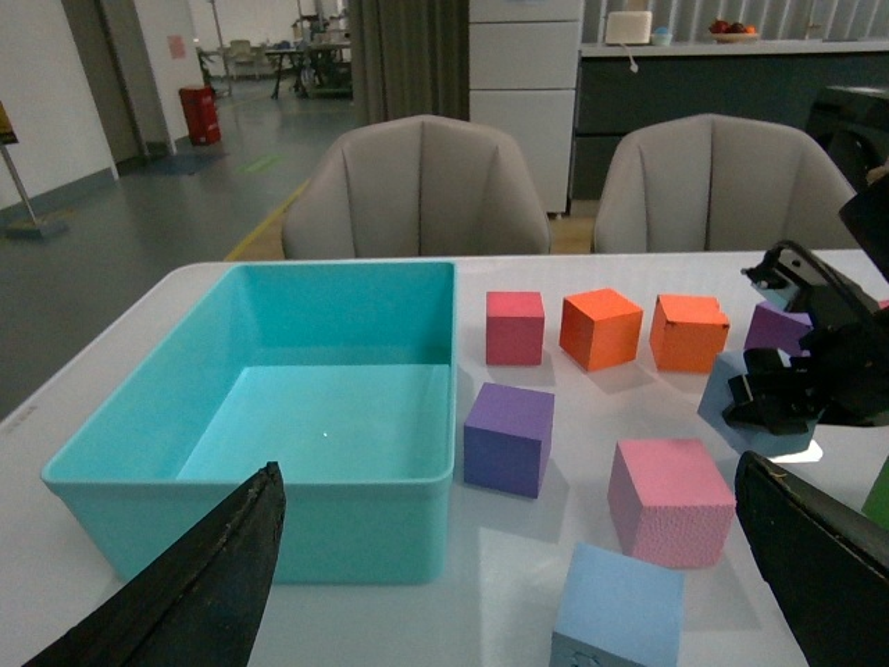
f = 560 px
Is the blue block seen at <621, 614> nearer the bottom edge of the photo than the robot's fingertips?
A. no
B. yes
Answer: B. yes
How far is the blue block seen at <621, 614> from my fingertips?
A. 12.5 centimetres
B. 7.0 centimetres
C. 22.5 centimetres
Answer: C. 22.5 centimetres
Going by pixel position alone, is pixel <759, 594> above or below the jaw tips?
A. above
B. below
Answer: B. below
